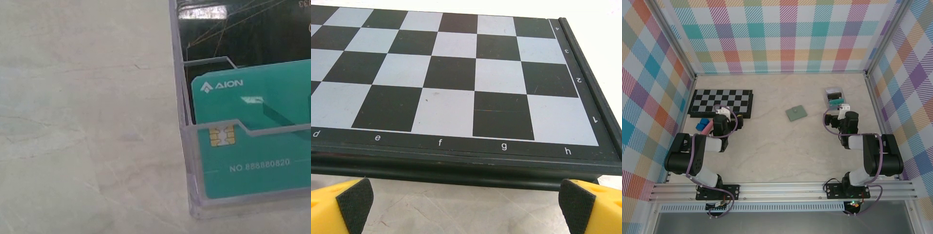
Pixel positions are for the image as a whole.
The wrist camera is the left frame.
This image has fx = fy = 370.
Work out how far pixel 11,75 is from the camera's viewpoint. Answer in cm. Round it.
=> 27cm
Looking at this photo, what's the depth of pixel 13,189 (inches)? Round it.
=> 8in
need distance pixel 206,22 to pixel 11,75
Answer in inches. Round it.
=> 6in
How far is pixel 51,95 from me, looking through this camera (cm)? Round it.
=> 25cm
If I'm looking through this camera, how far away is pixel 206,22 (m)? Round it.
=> 0.18m
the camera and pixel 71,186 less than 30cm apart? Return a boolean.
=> true
